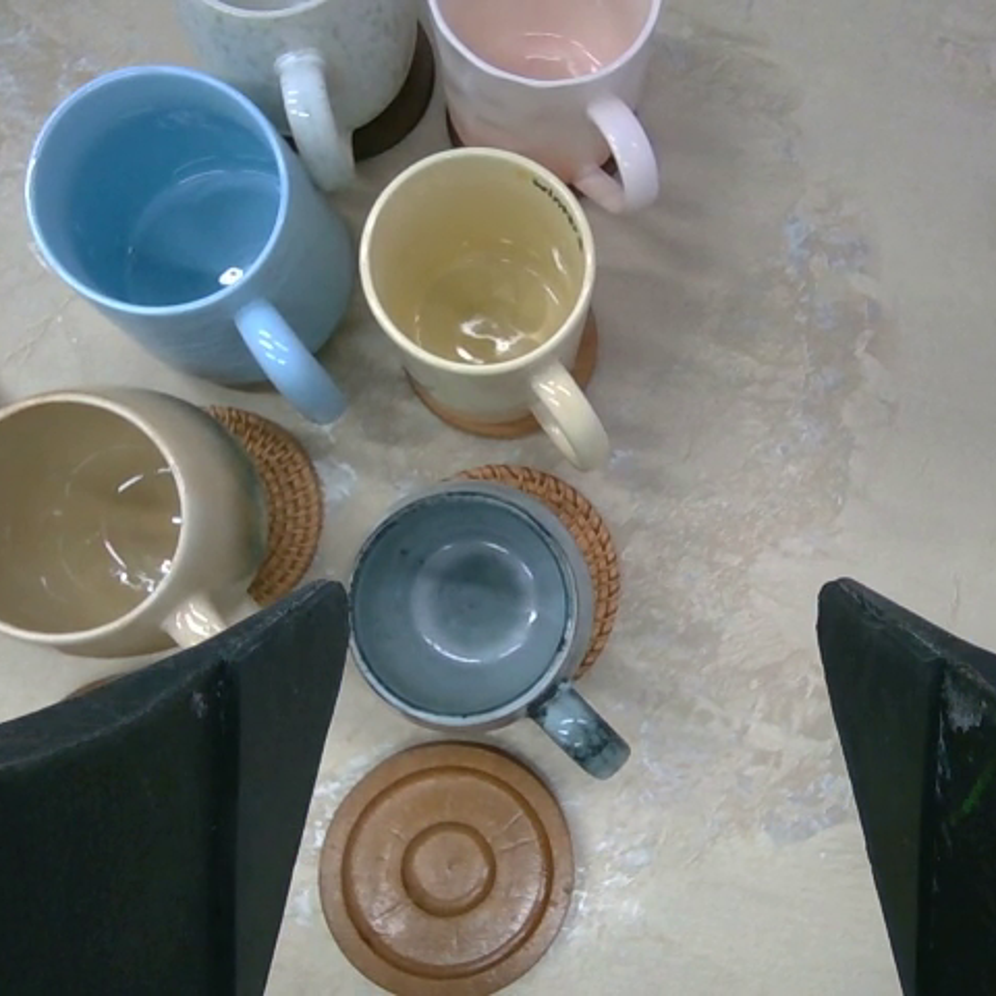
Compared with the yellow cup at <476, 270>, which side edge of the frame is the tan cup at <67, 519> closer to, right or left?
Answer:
Left.
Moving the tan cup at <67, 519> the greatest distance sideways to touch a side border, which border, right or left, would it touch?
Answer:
Right.
